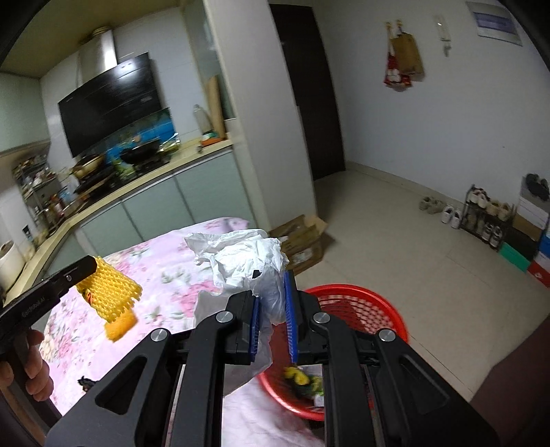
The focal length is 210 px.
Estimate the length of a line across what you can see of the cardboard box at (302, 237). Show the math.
Real size ~ 30.0 cm
Opposite edges: (293, 219), (316, 263)
Apparent size = sqrt((316 - 293)**2 + (263 - 219)**2) = 50 px
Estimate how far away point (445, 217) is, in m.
1.20
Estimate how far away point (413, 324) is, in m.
0.76
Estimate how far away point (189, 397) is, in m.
0.04
